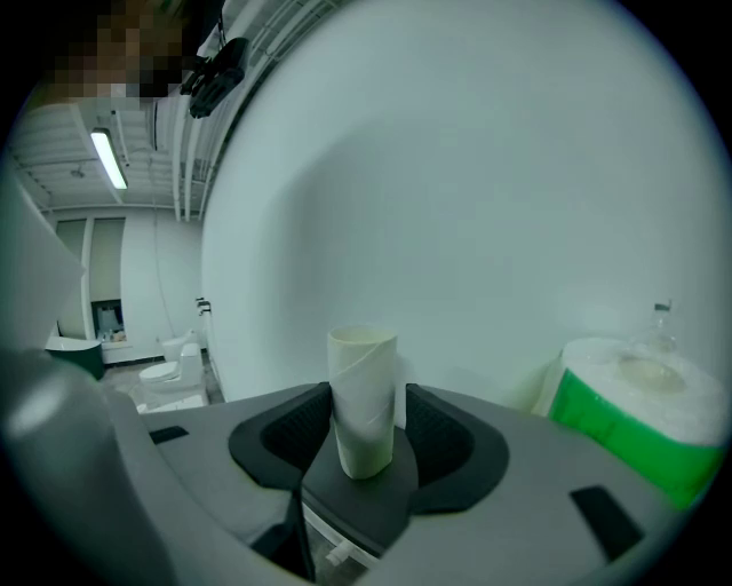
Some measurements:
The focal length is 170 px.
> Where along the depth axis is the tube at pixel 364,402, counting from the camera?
Approximately 9.2 cm
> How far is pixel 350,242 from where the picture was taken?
Approximately 16.1 cm
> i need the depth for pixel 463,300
Approximately 10.5 cm
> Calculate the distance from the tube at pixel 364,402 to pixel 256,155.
Approximately 57.1 cm
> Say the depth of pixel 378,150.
Approximately 13.5 cm
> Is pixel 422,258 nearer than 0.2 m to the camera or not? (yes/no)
Yes
